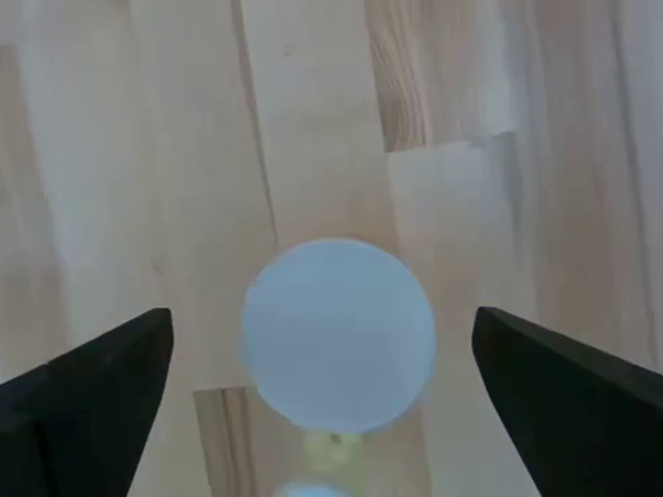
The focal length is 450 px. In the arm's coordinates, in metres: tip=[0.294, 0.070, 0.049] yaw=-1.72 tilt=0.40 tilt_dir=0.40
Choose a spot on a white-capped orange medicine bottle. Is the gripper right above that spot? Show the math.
White-capped orange medicine bottle: pixel (337, 336)
Going straight down, the gripper lands at: (327, 327)
Error right in the picture ≈ 0.003 m
Error up in the picture ≈ -0.001 m
Picture right, in the arm's axes = (cos(yaw), sin(yaw)) = (cos(-1.72), sin(-1.72)) = (-0.149, -0.989)
Picture up, in the arm's axes = (-sin(yaw), cos(yaw)) = (0.989, -0.149)
Move = error right × picture right + error up × picture up = 0.003 × (-0.149, -0.989) + (-0.001) × (0.989, -0.149) = (-0.001, -0.003) m
Goal = tip + move = (0.294, 0.070) + (-0.001, -0.003) = (0.293, 0.067) m
Length of the move = √((-0.001)² + (-0.003)²) = 0.003 m
Lined up (within 0.02 m)? 0.003 < 0.02, so yes
